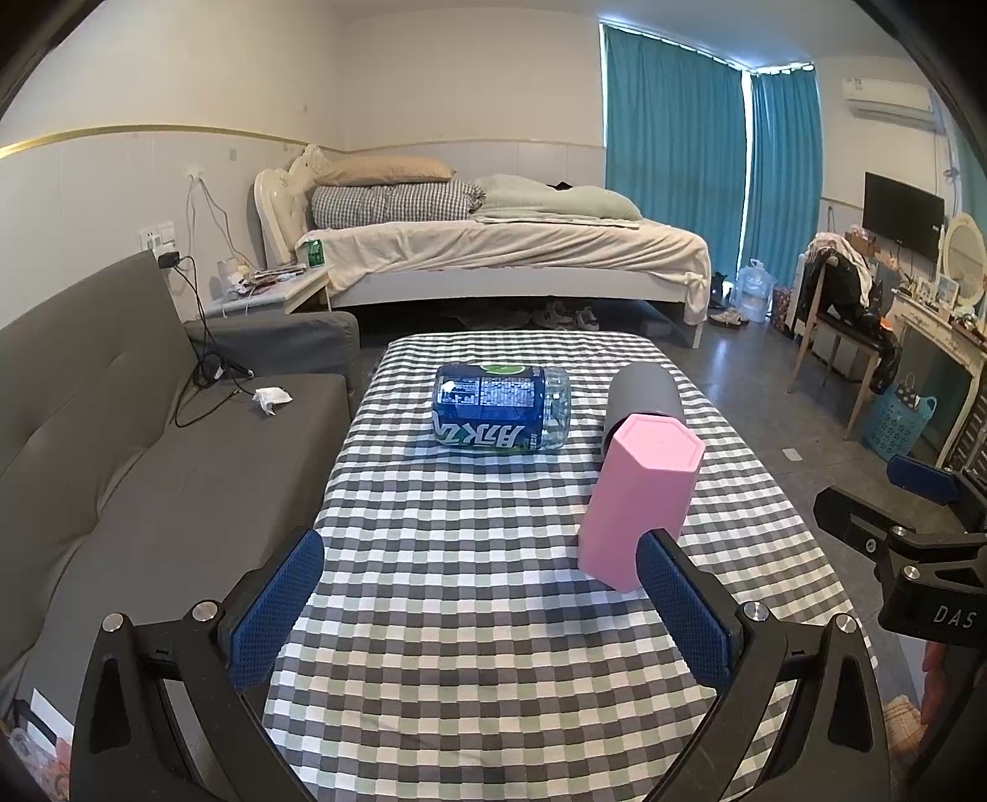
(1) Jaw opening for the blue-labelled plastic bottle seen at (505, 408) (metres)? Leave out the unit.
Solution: 0.071
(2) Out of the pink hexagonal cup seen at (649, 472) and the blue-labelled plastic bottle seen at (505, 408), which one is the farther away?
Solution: blue-labelled plastic bottle
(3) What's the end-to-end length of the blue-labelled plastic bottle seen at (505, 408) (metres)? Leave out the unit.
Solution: 0.109
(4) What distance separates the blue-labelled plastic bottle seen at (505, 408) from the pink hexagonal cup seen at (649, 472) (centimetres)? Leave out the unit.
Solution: 14.3
